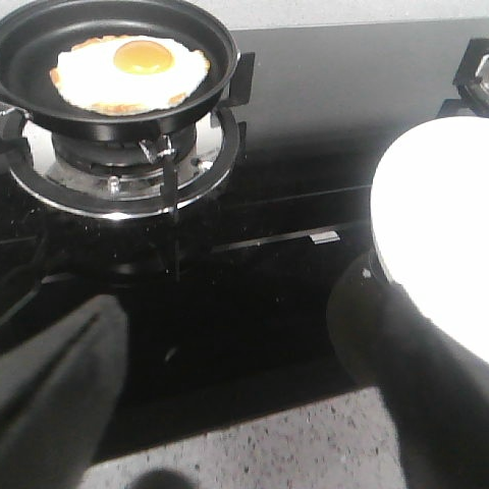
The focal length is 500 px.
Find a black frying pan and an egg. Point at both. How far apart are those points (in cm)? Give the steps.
Black frying pan: at (21, 48), depth ≈ 35.0 cm
Egg: at (110, 75), depth ≈ 33.6 cm
Offset across the image ≈ 6.9 cm
Depth offset = 35.0 − 33.6 = 1.4 cm
Straight-line distance = √(offset across the image² + depth offset²) = √(6.9² + 1.4²) = 7.0 cm
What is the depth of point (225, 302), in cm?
31.0
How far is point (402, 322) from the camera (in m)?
0.10
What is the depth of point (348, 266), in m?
0.34
